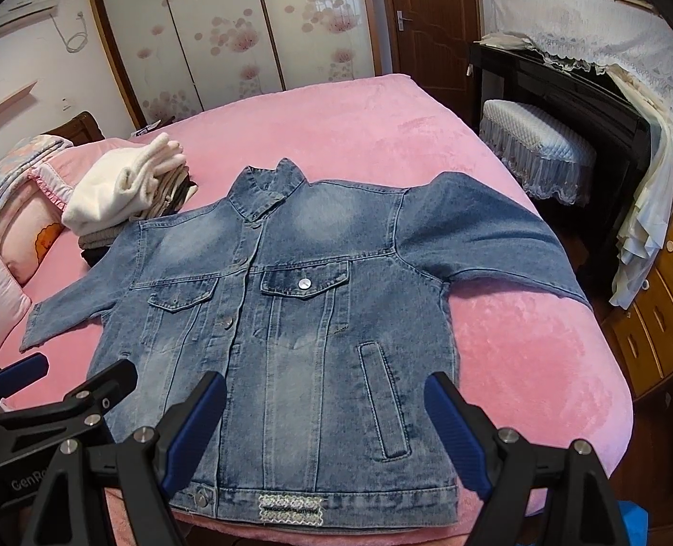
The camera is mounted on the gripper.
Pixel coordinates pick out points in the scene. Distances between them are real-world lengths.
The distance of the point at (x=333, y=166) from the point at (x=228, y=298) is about 0.38 m.
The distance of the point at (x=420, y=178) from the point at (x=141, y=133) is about 2.19 m.
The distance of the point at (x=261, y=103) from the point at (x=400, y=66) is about 1.84 m.
